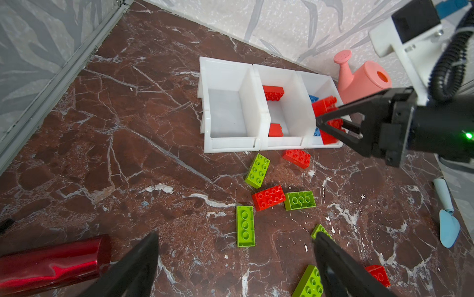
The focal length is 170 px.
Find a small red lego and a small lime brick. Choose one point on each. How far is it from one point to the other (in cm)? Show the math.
Small red lego: pixel (377, 268), depth ≈ 34.1 cm
Small lime brick: pixel (257, 172), depth ≈ 34.7 cm
Offset across the image ≈ 30.8 cm
Depth offset = 34.7 − 34.1 = 0.6 cm
Distance = √(offset across the image² + depth offset²) = √(30.8² + 0.6²) = 30.8 cm
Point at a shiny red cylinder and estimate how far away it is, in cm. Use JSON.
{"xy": [74, 269], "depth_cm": 19.7}
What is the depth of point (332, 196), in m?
0.405
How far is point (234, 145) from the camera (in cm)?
33.5
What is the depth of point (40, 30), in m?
0.321
